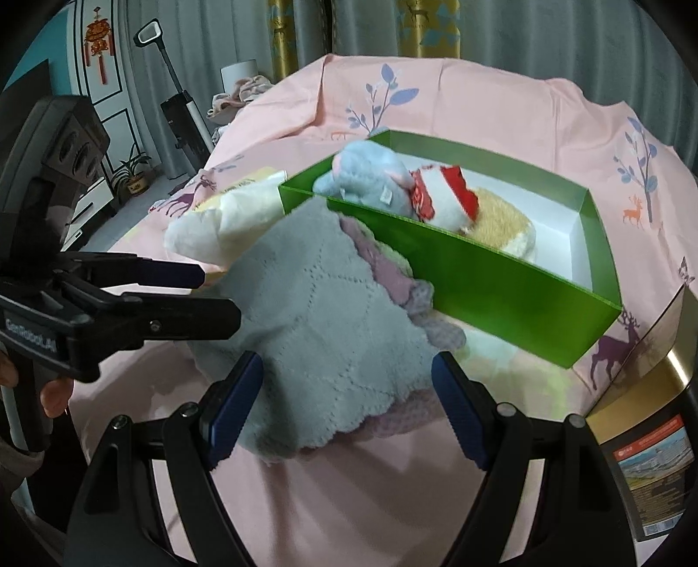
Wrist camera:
Is the blue plush elephant located at column 366, row 169 or is the lilac cloth located at column 393, row 266 the farther one from the camera?
blue plush elephant

Is the green box located at column 514, row 301 or is the cream plush located at column 505, row 230 the farther one from the camera?
cream plush

Is the spot at column 184, row 377 or is the spot at column 304, row 90 the farther one from the camera?
spot at column 304, row 90

Is the red-and-white plush located at column 440, row 196 or is the spot at column 426, row 486 the farther one from the camera?
red-and-white plush located at column 440, row 196

Is the spot at column 345, row 59 or is the spot at column 409, row 290 the farther one from the camera?
spot at column 345, row 59

